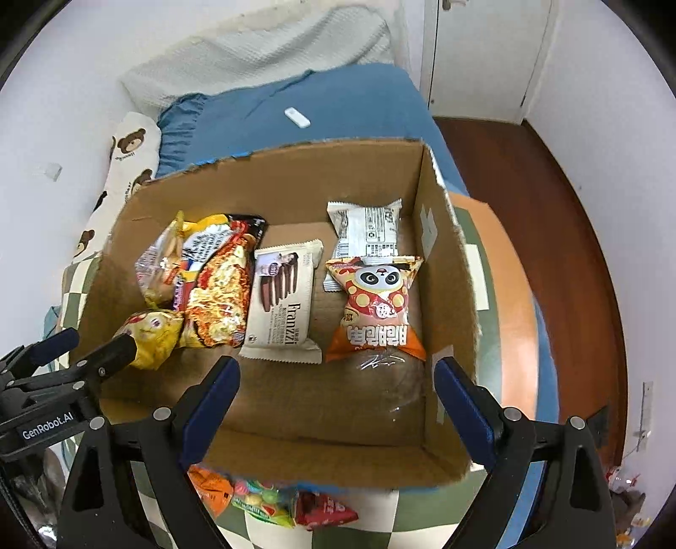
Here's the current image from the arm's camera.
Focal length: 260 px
which one closer to camera, the green candy bag or point [121, 356]? It may not be in the frame, in which case answer 'none'. Point [121, 356].
The red packet @ [323, 509] is it farther from camera than point [188, 132]? It may not be in the frame, in which case answer 'none'. No.
Tell me the distance from the viewpoint to point [413, 118]. Measure in centimeters. 77.5 centimeters.
Point to a white wrapper. It may not be in the frame, in which case answer 'none'. [365, 230]
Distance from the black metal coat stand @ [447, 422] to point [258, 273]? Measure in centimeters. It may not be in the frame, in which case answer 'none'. none
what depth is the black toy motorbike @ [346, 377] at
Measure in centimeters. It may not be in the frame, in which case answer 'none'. none
Q: distance between the Franzzi biscuit pack @ [283, 308] and point [432, 423]? Measure in centimeters. It may not be in the frame, in which case answer 'none'. 15.5 centimeters.
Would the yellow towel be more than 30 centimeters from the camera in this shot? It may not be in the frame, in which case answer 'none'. none
